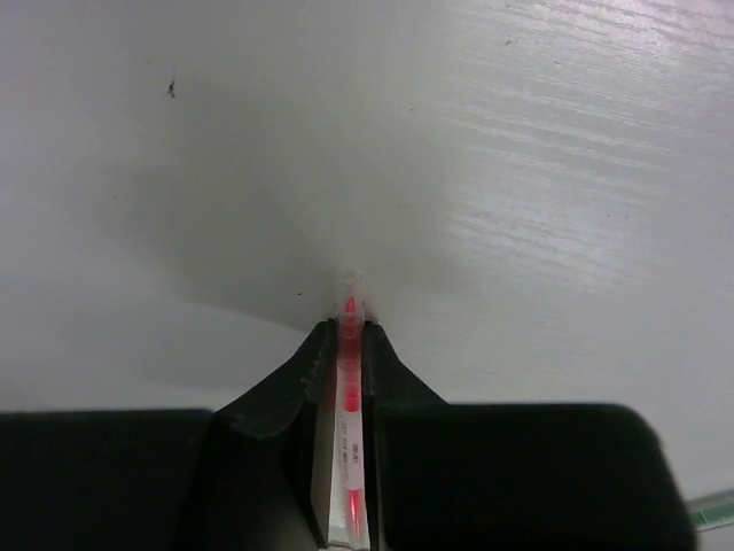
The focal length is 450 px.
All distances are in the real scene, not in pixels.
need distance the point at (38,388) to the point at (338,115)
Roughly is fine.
Just about 16 cm.
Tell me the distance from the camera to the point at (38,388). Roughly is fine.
18 cm from the camera.
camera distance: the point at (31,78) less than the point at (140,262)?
yes
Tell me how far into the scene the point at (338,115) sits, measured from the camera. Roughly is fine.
It's about 11 cm away.
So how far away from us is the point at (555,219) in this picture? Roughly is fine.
12 cm.
